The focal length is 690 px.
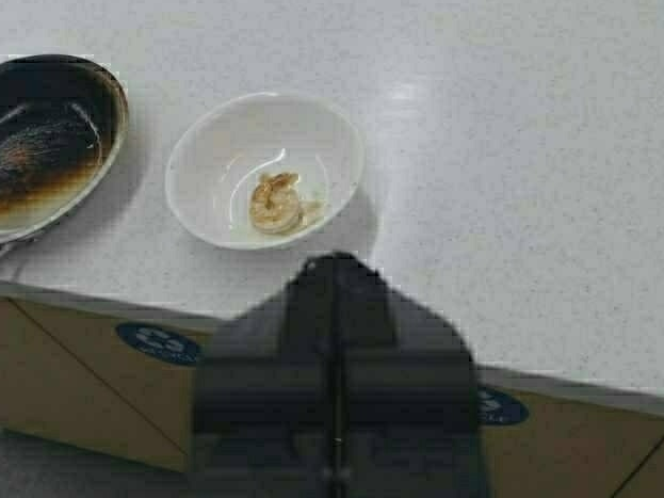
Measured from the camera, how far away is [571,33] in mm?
554

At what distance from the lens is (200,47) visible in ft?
1.97

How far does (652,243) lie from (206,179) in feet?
1.04

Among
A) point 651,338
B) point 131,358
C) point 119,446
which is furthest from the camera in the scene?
point 119,446

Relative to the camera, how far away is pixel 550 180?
485mm

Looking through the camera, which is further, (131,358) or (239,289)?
(131,358)

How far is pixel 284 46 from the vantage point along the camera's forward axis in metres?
0.59

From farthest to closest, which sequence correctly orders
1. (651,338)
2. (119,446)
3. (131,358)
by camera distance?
(119,446) > (131,358) > (651,338)

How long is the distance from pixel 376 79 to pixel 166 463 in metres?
0.84

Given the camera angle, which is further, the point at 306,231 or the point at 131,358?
the point at 131,358

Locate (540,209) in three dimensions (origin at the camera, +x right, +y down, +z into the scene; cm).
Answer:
(14.7, -2.8, 47.5)

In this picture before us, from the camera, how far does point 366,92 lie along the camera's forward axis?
1.796ft

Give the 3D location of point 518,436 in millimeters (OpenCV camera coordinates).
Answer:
(149, 150, 544)

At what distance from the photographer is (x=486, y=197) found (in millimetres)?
485

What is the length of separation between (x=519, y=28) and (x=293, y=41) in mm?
192

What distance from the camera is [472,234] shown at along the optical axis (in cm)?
47.2

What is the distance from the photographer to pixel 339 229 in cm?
48.8

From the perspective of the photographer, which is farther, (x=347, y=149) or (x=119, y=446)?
(x=119, y=446)

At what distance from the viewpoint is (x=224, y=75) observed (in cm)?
58.0

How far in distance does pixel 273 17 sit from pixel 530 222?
0.30 m

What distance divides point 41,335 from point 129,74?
27.2 centimetres

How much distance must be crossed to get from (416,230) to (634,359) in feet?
0.54

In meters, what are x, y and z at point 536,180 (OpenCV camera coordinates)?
(0.147, -0.049, 0.486)
